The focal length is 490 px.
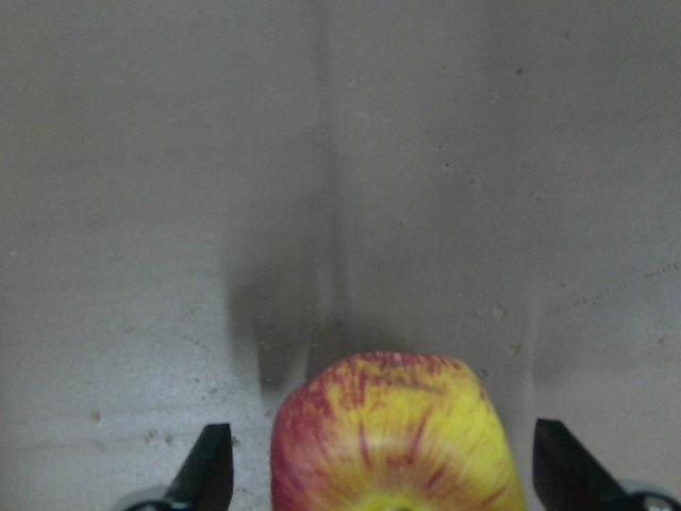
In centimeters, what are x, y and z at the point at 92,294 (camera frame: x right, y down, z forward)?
(-8.0, 1.2, 15.8)

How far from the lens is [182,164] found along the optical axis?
155 mm

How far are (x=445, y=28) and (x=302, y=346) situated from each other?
0.109 m

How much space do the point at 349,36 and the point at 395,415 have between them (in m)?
0.111

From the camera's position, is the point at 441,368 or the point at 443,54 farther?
the point at 443,54

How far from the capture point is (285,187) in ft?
0.511

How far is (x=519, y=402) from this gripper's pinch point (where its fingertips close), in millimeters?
48

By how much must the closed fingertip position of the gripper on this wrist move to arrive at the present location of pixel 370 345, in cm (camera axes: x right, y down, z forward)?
(-0.3, -2.9, 0.1)

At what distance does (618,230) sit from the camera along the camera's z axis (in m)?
0.159

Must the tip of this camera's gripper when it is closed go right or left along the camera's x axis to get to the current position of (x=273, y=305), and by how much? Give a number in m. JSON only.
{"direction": "left", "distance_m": 0.034}

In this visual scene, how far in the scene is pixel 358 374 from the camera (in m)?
0.118

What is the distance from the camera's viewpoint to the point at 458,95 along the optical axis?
15.4 centimetres

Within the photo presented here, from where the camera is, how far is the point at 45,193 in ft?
0.508

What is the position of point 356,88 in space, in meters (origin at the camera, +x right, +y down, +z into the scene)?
(0.005, -0.052, 0.153)

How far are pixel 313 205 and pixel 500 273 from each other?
64mm

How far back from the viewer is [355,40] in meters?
0.151

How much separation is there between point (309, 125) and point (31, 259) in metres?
0.098

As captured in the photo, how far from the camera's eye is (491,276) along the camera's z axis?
15.9cm

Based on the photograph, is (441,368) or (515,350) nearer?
(441,368)

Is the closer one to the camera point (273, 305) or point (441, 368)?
point (441, 368)

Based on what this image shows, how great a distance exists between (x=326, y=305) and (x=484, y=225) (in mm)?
57

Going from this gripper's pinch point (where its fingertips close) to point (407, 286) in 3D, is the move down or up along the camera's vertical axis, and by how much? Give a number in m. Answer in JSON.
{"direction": "up", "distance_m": 0.048}

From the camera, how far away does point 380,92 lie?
0.502 ft

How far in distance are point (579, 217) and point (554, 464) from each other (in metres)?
0.076

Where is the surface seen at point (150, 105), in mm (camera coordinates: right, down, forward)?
(-59, -47, 153)
